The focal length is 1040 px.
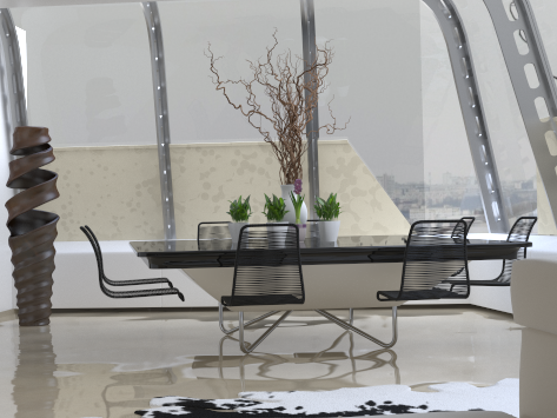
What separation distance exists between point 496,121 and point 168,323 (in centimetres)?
371

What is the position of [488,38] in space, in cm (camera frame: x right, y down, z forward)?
(195, -159, 977)

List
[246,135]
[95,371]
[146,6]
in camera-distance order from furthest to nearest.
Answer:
1. [246,135]
2. [146,6]
3. [95,371]

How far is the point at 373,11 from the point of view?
10275 millimetres

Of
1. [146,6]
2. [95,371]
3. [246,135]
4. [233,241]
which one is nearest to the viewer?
[95,371]

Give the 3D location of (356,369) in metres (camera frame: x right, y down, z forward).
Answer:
(0.48, 0.99, 6.49)

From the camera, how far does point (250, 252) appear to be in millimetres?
6312

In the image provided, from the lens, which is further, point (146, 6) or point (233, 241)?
point (146, 6)

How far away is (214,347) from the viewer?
766 cm

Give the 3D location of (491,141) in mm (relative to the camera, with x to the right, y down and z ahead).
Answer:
(2131, -673, 10492)

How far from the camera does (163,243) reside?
831 centimetres

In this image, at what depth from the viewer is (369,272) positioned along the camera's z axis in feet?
22.4

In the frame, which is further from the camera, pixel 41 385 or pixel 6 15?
pixel 6 15

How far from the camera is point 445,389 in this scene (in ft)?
18.5

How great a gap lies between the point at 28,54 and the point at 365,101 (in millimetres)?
3509

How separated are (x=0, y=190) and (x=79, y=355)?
3.59m

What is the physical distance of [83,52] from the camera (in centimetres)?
1068

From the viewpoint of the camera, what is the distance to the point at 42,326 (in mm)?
9415

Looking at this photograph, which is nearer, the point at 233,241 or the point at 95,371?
the point at 95,371

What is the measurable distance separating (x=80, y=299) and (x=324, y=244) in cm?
437

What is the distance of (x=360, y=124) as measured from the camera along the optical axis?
10.7 meters

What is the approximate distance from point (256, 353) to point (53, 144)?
4626 mm

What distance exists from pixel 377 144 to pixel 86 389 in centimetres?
551
